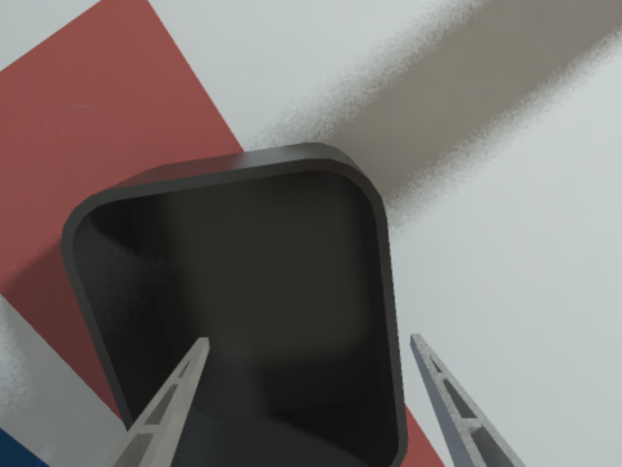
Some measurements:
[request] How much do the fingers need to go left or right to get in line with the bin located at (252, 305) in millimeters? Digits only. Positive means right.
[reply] -43
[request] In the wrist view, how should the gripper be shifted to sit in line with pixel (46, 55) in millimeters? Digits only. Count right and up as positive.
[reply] [-160, 120]
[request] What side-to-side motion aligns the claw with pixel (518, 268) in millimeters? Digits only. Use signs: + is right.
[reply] 160
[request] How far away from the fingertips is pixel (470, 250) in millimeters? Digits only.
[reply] 174
